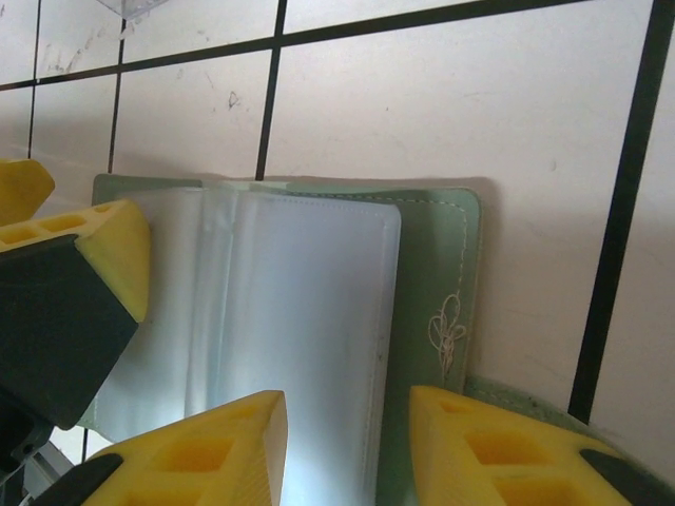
how far forward must the claw go to be level with the green cover at x=432, y=265
Reply in plain English.
Answer: The remaining forward travel before the fingers are even with the green cover at x=432, y=265 is 2.1cm.
How far to the left or right of where the gripper is pointing is the green cover at x=432, y=265? Reply in plain English.
Answer: The off-center distance of the green cover at x=432, y=265 from the gripper centerline is 2.1cm right.
